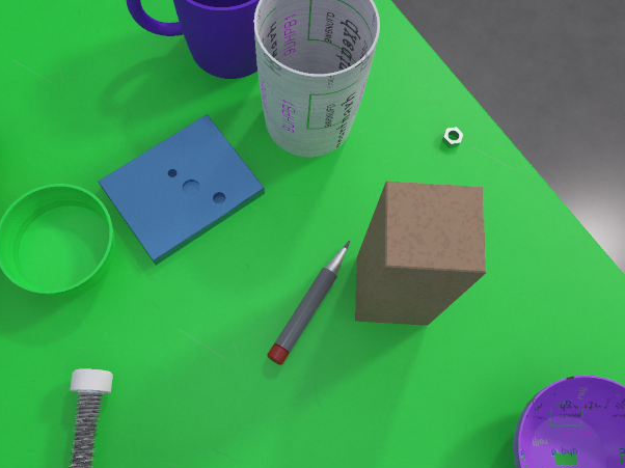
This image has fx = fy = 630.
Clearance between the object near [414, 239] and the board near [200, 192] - 8.1 centimeters
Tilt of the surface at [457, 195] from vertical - 90°
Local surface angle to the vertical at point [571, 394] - 37°
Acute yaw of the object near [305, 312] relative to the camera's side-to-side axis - 59°
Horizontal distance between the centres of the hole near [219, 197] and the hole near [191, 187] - 2.2 centimeters
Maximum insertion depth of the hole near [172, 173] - 0.6 centimeters
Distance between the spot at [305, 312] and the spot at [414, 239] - 12.8 centimeters
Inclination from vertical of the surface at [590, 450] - 90°
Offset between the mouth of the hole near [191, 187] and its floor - 0.3 centimeters
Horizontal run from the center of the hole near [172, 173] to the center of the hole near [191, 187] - 1.8 centimeters
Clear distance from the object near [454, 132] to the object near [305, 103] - 6.8 centimeters
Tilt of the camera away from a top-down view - 20°
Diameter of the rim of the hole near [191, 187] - 1.2 centimeters
